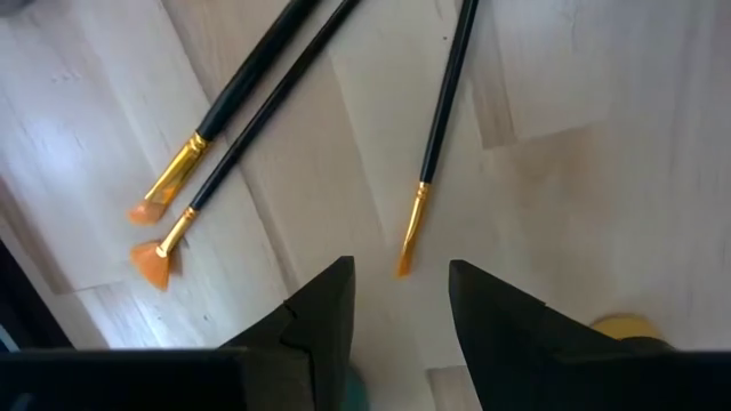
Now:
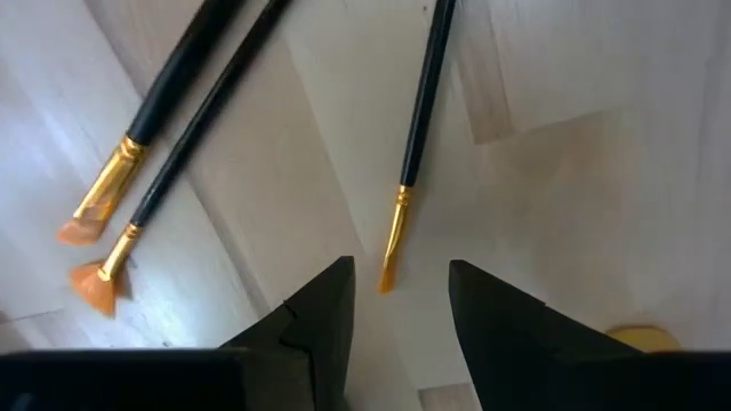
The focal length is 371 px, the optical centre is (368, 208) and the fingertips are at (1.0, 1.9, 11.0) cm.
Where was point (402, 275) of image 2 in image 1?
[418, 260]
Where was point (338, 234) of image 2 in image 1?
[362, 224]
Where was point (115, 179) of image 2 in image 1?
[182, 169]
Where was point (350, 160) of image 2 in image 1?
[378, 159]
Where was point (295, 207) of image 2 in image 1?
[328, 199]
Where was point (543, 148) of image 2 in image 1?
[541, 154]
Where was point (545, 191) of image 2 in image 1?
[542, 191]
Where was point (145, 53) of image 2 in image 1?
[217, 69]
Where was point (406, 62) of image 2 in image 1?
[428, 79]
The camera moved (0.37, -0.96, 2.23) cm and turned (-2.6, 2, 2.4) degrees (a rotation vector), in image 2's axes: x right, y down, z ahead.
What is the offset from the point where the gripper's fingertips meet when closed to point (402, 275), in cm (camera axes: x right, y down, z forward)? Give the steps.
Same point in image 1: (418, 260)
Lens distortion: small
Corrected for the turn = (418, 260) rotated by (2.6, -2, -2.4) degrees = (406, 241)
Parallax in y = 241 - 275 = -34 px
Pixels from centre = 241 - 208 = 33 px
Depth = (focal length × move down - pixels from centre × move ahead) / parallax = (371 × (-0.96) - 33 × 2.23) / (-34) = (-356.16 - 73.59) / (-34) = -429.75 / (-34) = 12.6 cm
Right of the camera = (x - centre x) × depth / focal length = (402 - 368) × 12.6 / 371 = 1.2 cm
Down from the camera = (y - centre y) × depth / focal length = (275 - 208) × 12.6 / 371 = 2.3 cm
From the fingertips = (right, down, depth) - fingertips = (1.2, 2.3, 12.6) - (1.0, 1.9, 11.0) = (0.2, 0.4, 1.6) cm
Would the fingertips close on that exact spot? maybe
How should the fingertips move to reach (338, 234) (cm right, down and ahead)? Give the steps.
Same point in image 1: (362, 224)
Lens distortion: small
Corrected for the turn = (362, 224) rotated by (2.6, -2, -2.4) degrees = (349, 208)
Parallax in y = 208 - 234 = -26 px
Pixels from centre = 208 - 208 = 0 px
Depth = (focal length × move down - pixels from centre × move ahead) / parallax = (371 × (-0.96) - 0 × 2.23) / (-26) = (-356.16 - 0) / (-26) = -356.16 / (-26) = 13.7 cm
Right of the camera = (x - centre x) × depth / focal length = (338 - 368) × 13.7 / 371 = -1.1 cm
Down from the camera = (y - centre y) × depth / focal length = (234 - 208) × 13.7 / 371 = 1.0 cm
From the fingertips = (right, down, depth) - fingertips = (-1.1, 1.0, 13.7) - (1.0, 1.9, 11.0) = (-2.1, -0.9, 2.7) cm
Would the fingertips close on that exact spot? no
